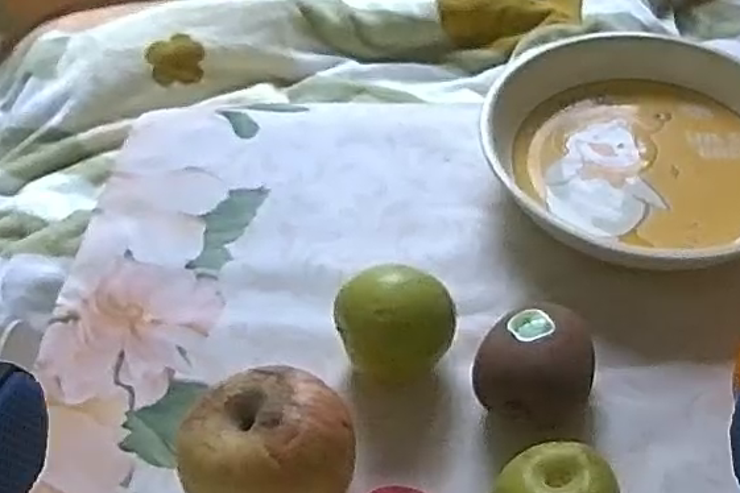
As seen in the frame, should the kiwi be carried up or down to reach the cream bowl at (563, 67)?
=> up
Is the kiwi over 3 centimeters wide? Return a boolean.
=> True
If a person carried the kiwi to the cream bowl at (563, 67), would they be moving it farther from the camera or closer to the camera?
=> farther
